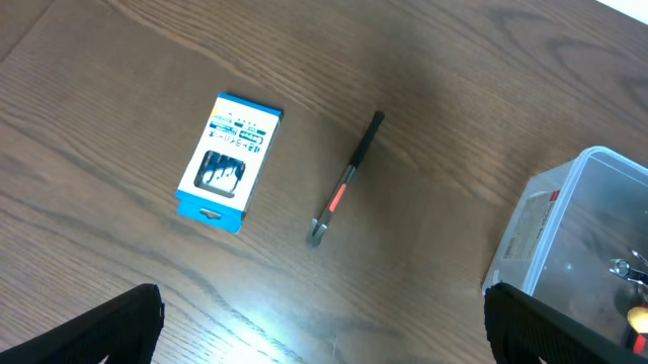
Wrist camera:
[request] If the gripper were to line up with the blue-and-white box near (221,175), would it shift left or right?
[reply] Left.
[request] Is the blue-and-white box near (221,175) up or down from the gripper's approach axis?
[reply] Down.
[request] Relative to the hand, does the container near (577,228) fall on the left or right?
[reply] Right.
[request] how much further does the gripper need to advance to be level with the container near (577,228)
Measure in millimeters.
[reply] 265 mm.
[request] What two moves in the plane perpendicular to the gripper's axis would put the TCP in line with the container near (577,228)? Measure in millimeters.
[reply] Right: 311 mm, then down: 155 mm.
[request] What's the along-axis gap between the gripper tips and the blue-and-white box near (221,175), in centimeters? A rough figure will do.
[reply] 27 cm.
